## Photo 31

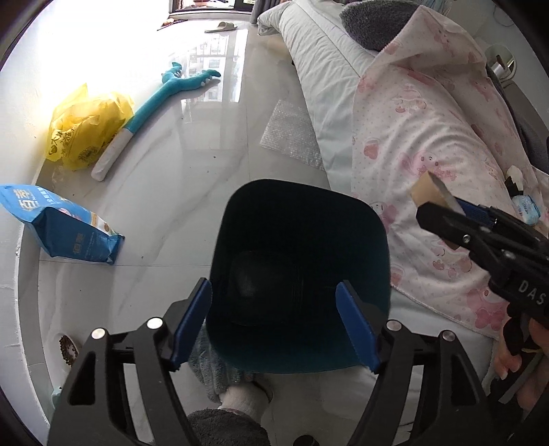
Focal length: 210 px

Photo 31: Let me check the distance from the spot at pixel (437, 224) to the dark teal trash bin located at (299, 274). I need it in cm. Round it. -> Roughly 41 cm
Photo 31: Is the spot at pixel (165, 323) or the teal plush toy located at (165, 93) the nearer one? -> The spot at pixel (165, 323)
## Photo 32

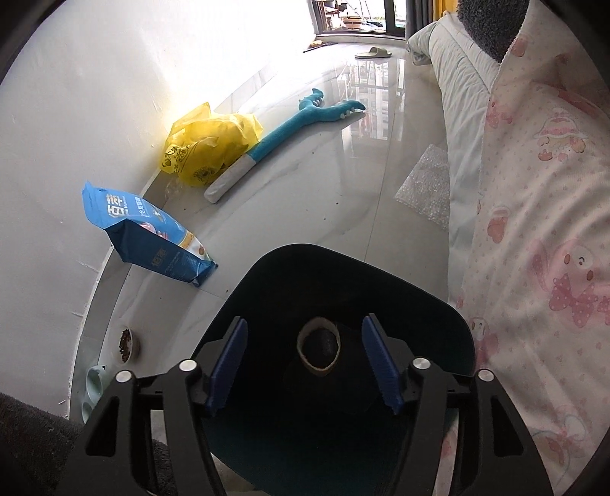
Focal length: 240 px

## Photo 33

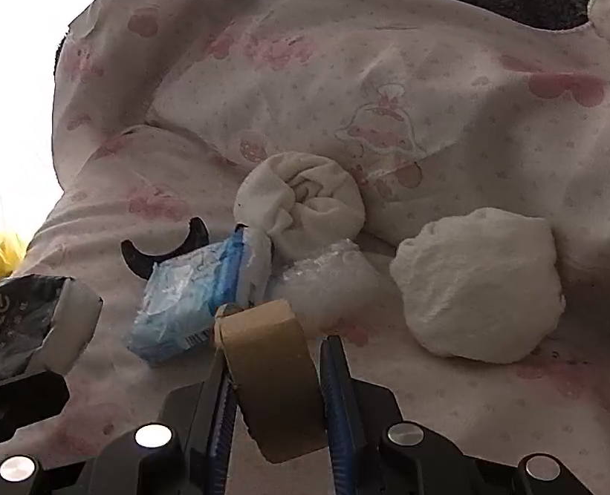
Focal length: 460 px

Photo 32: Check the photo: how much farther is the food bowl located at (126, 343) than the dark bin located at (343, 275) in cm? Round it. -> Roughly 31 cm
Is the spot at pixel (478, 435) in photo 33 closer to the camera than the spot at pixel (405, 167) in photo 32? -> Yes
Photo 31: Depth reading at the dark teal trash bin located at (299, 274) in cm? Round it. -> Roughly 49 cm
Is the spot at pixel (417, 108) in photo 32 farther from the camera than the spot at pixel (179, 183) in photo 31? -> Yes
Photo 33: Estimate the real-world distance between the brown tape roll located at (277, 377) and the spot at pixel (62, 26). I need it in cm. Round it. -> Roughly 209 cm
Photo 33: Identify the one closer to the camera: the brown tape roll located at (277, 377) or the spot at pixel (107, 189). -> The brown tape roll located at (277, 377)
